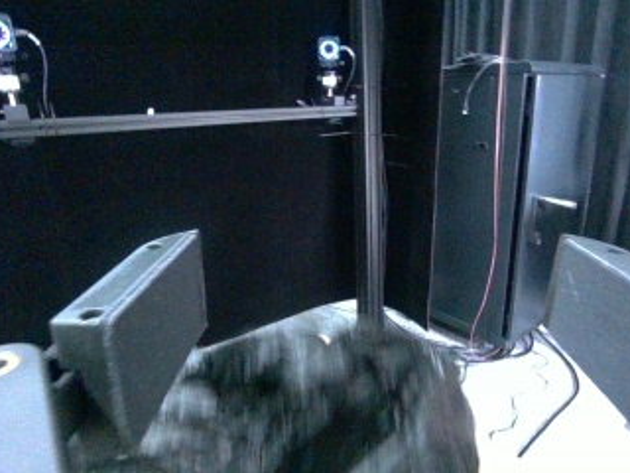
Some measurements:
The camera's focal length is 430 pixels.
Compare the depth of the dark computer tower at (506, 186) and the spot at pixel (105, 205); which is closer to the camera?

The spot at pixel (105, 205) sits closer.

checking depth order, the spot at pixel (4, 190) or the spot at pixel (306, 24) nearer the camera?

The spot at pixel (4, 190) sits closer.

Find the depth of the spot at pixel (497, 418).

The depth is 1.28 metres.

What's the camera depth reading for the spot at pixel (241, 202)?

Roughly 1.37 metres from the viewpoint.

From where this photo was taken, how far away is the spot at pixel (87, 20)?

It's about 1.06 metres away.

